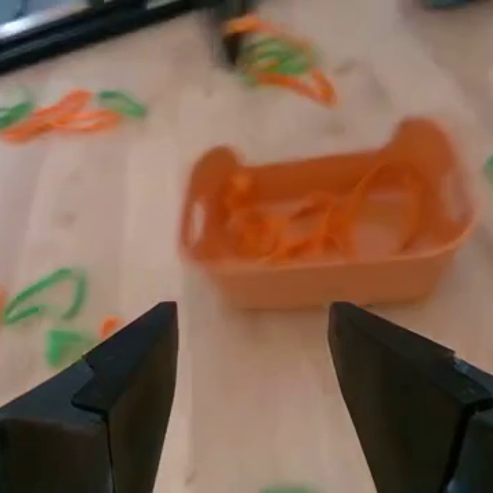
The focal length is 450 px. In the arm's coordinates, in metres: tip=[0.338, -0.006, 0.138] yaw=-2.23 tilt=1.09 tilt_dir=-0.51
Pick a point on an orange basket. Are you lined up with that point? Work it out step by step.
Orange basket: at (388, 192)
Spot straight below the gripper: (318, 478)
Offset right in the picture ≈ 0.072 m
Offset up in the picture ≈ 0.166 m
Picture right, in the arm's axes = (cos(yaw), sin(yaw)) = (cos(-2.23), sin(-2.23)) = (-0.612, -0.790)
Picture up, in the arm's axes = (-sin(yaw), cos(yaw)) = (0.790, -0.612)
Move = offset right * picture right + offset up * picture up = 0.072 * (-0.612, -0.790) + 0.166 * (0.790, -0.612) = (0.087, -0.158) m
New position = tip + move = (0.338, -0.006) + (0.087, -0.158) = (0.425, -0.164) m
Length of the move = sqrt(0.087^2 + (-0.158)^2) = 0.180 m
Lined up (within 0.02 m)? 0.180 >= 0.02, so no
